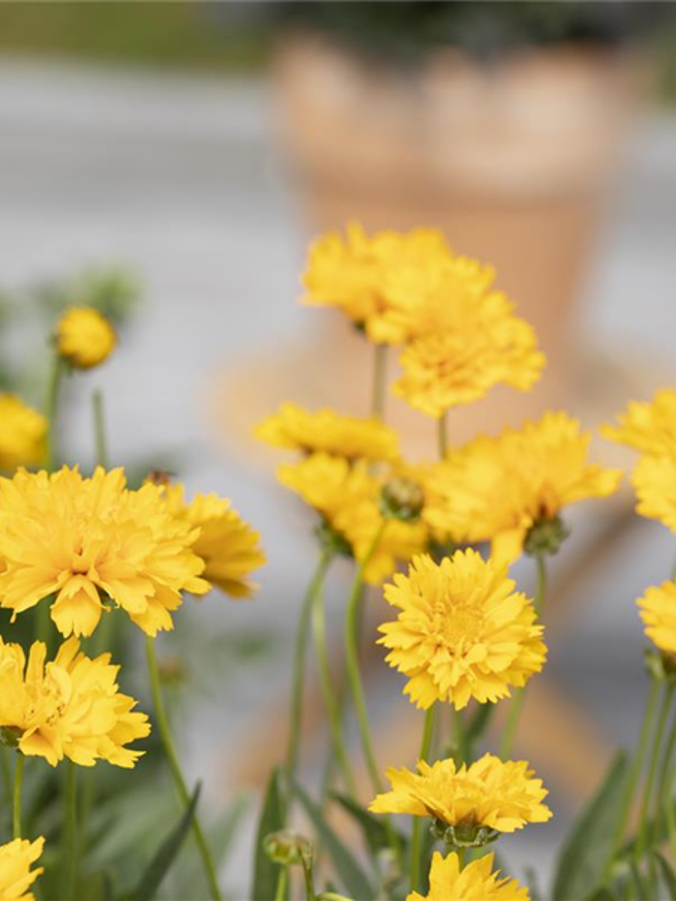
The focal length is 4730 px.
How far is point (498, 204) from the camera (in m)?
2.673
